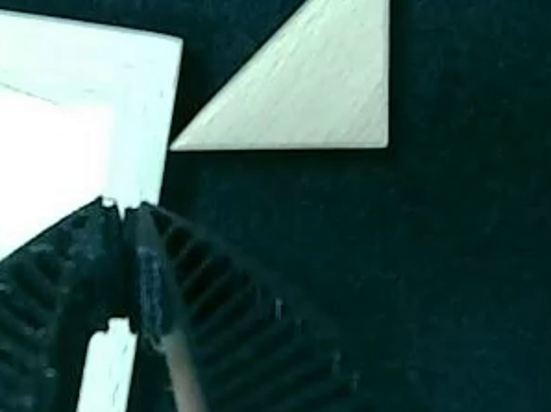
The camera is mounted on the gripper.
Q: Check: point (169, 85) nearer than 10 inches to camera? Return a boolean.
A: True
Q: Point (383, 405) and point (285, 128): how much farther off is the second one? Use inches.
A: 1.6 inches
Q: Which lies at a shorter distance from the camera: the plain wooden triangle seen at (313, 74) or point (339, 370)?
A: Point (339, 370)
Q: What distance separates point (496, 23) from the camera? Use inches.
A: 5.4 inches
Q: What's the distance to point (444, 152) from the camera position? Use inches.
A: 5.6 inches
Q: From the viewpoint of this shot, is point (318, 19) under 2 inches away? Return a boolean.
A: False
